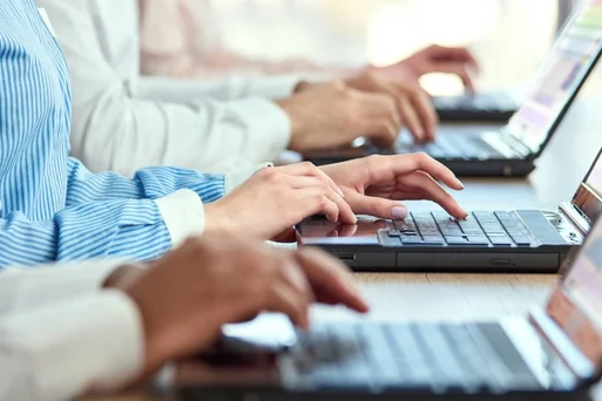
**Report the depth value at the laptop at <477, 107>. Give it in m. Roughly is fine.**
2.08

**Compute the depth of the spot at pixel <198, 285> in camera coordinates. Give it in m. Roughly is fine.**
1.01

**depth from camera for the laptop keyboard at <408, 358>
Give it in m. Roughly is fine.**
1.02

**Camera distance of the white sleeve at <216, 88> (m)? Roughly is fine.**
2.06

